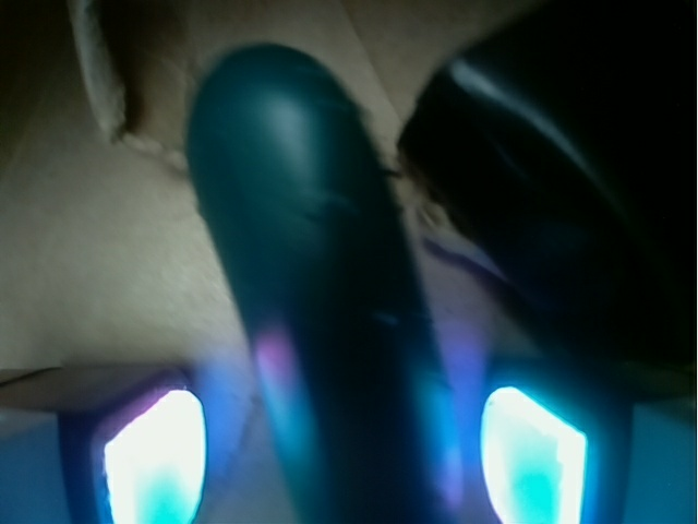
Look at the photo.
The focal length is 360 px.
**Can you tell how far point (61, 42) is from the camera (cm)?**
6.6

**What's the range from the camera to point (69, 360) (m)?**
0.062

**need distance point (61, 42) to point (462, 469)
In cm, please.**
11.4

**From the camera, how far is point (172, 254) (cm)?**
6.3

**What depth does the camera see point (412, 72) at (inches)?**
2.4

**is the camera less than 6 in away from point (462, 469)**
yes

